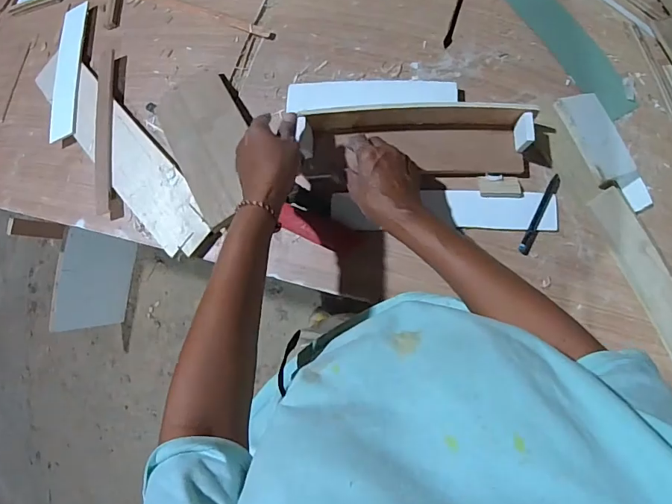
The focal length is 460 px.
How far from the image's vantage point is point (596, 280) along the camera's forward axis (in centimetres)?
48.0

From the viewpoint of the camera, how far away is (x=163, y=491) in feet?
0.819

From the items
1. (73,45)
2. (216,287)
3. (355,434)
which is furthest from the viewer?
(73,45)

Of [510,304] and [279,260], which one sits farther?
[279,260]

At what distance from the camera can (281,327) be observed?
1.281 m

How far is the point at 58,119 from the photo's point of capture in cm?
60.5

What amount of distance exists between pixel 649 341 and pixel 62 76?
3.061ft

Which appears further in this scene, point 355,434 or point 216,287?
point 216,287

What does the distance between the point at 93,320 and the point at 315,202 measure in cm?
96.7

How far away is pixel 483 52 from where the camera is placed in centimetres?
52.8

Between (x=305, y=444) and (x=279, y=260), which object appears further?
(x=279, y=260)

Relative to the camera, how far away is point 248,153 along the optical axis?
42.5 centimetres

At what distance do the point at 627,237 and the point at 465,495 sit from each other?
399 millimetres

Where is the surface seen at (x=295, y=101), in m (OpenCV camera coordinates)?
(-0.052, -0.183, 0.537)

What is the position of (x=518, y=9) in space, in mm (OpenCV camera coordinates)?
(228, -341, 525)

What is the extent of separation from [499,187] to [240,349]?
33.8 centimetres

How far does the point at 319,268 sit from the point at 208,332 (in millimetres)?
218

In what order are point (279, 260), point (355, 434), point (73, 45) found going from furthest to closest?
point (73, 45) > point (279, 260) > point (355, 434)

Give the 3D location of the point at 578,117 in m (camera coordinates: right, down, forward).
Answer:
(0.270, -0.167, 0.463)

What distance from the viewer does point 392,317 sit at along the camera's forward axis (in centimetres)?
34.0

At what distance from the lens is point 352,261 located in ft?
1.731

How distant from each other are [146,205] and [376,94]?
320 millimetres

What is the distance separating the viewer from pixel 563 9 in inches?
20.24
